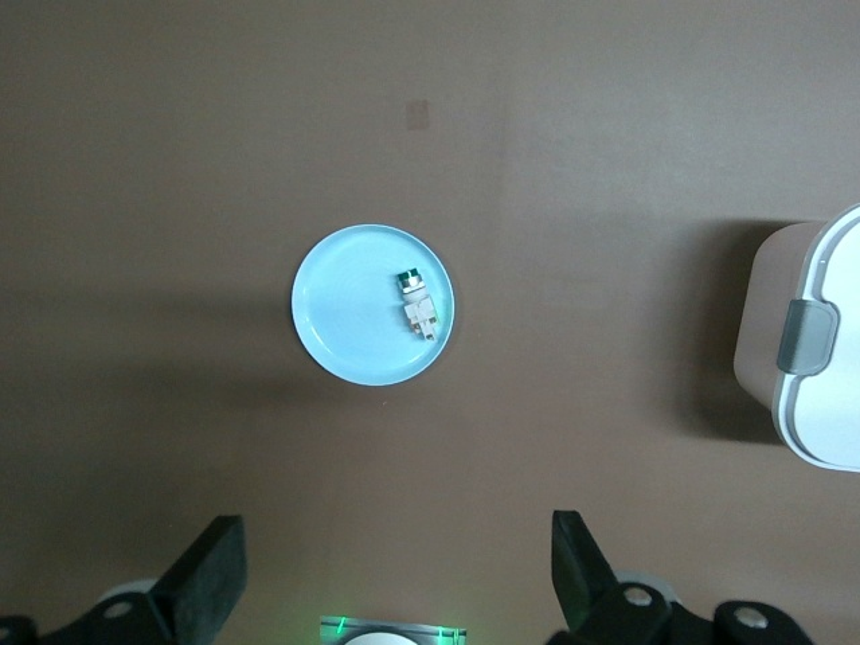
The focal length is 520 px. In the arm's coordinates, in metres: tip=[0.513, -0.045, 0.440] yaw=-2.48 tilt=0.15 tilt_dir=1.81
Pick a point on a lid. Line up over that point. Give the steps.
Lid: at (816, 397)
Going straight down, the gripper lands at: (448, 299)
Gap right in the picture ≈ 0.322 m
Gap up in the picture ≈ -0.065 m
Picture right, in the arm's axes = (cos(yaw), sin(yaw)) = (cos(-2.48), sin(-2.48)) = (-0.789, -0.614)
Picture up, in the arm's axes = (-sin(yaw), cos(yaw)) = (0.614, -0.789)
Move = gap right × picture right + gap up × picture up = 0.322 × (-0.789, -0.614) + (-0.065) × (0.614, -0.789) = (-0.294, -0.146) m
Goal = tip + move = (0.513, -0.045) + (-0.294, -0.146) = (0.219, -0.191) m
Distance to move = √((-0.294)² + (-0.146)²) = 0.328 m
Lined up before the move (within 0.02 m)? 0.328 ≥ 0.02, so no
